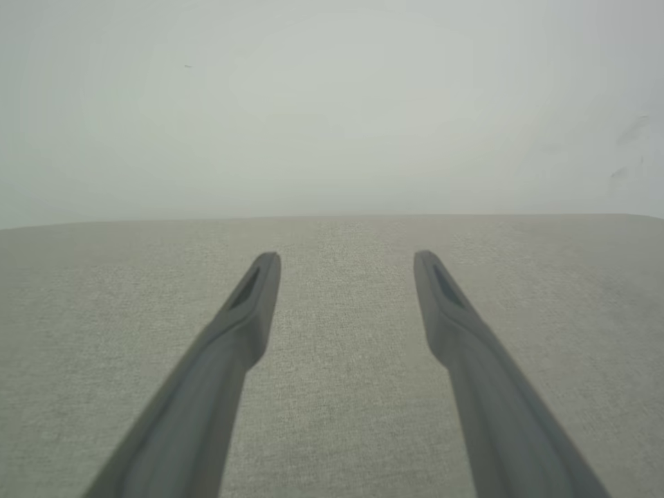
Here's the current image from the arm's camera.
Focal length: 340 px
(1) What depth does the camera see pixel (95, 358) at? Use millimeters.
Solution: The camera is 242 millimeters from pixel (95, 358).
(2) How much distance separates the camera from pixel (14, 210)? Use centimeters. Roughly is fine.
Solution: Somewhere near 57 centimeters.
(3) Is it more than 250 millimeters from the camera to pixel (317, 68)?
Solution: yes
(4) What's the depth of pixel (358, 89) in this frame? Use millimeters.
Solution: 527 millimeters.
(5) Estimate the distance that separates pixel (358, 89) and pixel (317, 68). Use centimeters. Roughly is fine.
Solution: My estimate is 7 centimeters.
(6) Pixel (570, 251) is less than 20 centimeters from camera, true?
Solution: no
